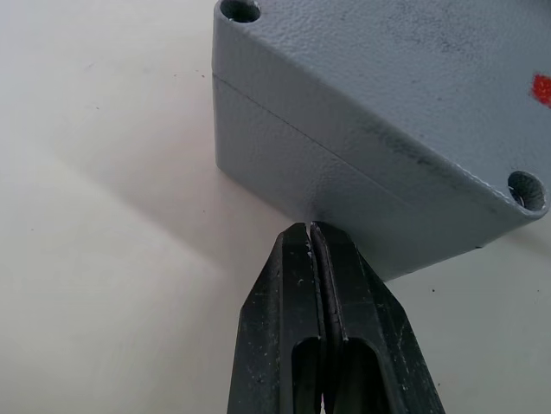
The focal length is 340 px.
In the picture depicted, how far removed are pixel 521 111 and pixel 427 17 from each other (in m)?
0.03

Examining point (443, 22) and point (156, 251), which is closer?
point (443, 22)

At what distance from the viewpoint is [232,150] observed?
9.0cm

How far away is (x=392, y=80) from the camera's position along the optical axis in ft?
0.20

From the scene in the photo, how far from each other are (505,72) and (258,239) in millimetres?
76

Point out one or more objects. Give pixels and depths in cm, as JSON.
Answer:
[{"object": "lid", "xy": [387, 77], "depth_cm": 6.2}]

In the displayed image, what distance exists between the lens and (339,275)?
6.9cm

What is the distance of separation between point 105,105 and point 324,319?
10.3 centimetres

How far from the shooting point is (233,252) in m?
0.10

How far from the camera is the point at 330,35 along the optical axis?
0.204 ft

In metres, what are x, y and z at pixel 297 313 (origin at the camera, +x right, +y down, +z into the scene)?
(0.004, 0.019, 0.061)

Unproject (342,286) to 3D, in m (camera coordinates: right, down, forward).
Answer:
(0.013, 0.015, 0.066)

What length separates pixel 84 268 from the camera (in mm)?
96

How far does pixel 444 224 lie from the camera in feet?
0.22

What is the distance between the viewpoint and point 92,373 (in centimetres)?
8.6

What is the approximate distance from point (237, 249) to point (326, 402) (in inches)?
2.05

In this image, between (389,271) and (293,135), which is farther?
(389,271)
